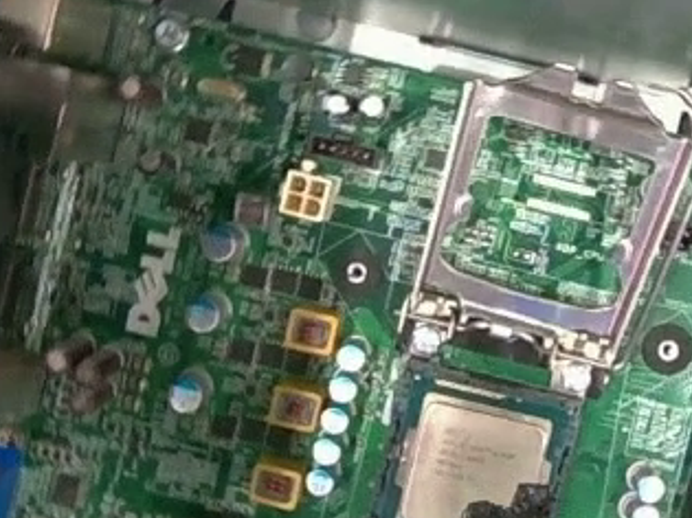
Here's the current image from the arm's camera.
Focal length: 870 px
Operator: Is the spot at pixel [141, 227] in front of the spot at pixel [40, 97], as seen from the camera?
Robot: no
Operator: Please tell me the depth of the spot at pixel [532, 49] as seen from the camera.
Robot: 18.5 centimeters
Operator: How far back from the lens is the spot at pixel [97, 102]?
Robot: 19.6 centimeters
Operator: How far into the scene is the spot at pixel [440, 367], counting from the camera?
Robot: 20.2 centimeters
